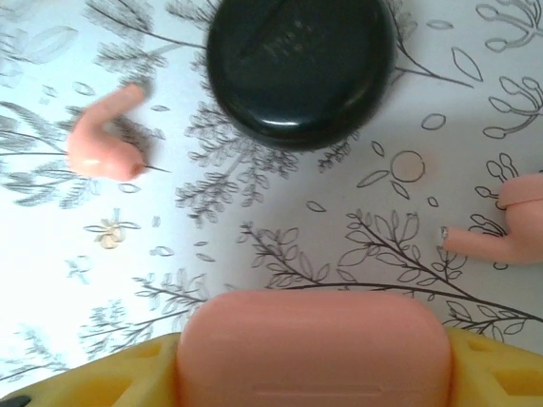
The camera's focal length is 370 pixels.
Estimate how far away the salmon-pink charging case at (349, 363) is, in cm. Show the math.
Actual span ~ 5.4 cm
Edge pixels: (177, 363), (450, 363)
Span in the image = 450 - 177 = 273 px
Depth = focal length * actual span / span in the image = 370 * 5.4 / 273 = 7.3 cm
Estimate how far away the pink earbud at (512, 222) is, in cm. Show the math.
Actual span ~ 2.1 cm
Edge pixels: (507, 180), (518, 263)
Span in the image = sqrt((518 - 507)**2 + (263 - 180)**2) = 84 px
Depth = focal length * actual span / span in the image = 370 * 2.1 / 84 = 9.2 cm
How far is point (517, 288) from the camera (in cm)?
9.7
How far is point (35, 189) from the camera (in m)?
0.126
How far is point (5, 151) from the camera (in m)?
0.129
